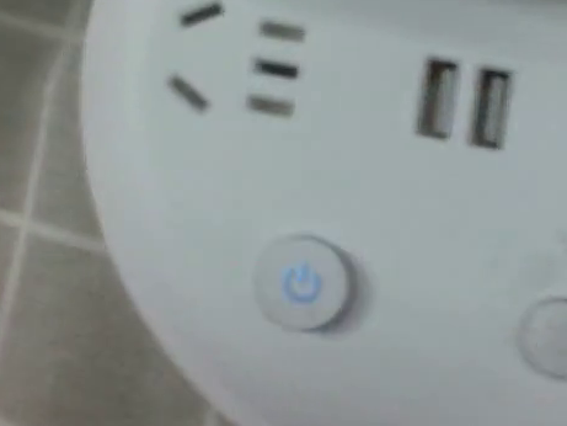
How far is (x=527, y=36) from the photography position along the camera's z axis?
0.19 metres

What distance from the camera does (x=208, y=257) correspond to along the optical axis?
0.20 metres

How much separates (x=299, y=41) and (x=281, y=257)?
0.04m

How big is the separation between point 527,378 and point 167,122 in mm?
78

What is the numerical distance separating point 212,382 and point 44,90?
2.75 inches

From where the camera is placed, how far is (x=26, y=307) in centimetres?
22.4

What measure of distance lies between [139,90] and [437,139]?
0.181 feet

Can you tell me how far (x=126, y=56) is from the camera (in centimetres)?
20.6

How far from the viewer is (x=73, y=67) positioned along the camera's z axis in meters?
0.22

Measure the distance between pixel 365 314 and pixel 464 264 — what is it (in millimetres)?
19

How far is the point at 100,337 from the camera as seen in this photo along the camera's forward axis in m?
0.22

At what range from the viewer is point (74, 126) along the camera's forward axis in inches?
8.82

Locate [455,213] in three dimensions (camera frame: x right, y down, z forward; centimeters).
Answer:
(3.0, 0.0, 19.0)

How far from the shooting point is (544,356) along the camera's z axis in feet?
0.61

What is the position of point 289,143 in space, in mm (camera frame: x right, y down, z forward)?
(1, -12, 196)

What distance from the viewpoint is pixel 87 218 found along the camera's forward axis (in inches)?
8.78

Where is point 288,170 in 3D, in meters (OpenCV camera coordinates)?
(0.001, -0.007, 0.196)
